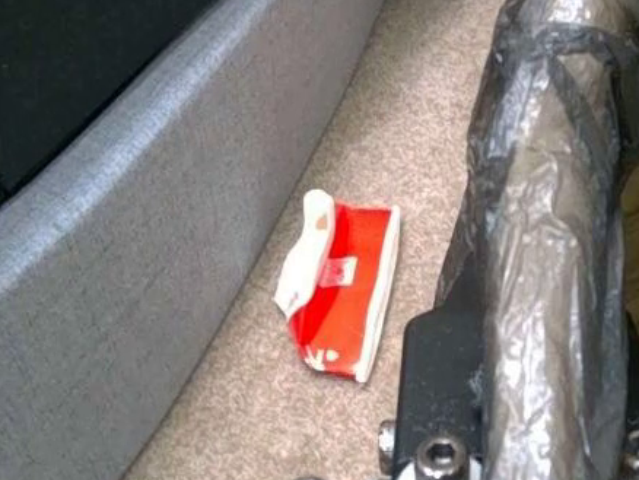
**Can you estimate how far point (108,310) is from point (394,9) (mm)?**
524 mm

**Can you estimate how far point (37,366) is from point (146,94) (mm)?**
182 mm

**Can you estimate how far point (121,180) is from point (142,53) (mm)?**
86 mm

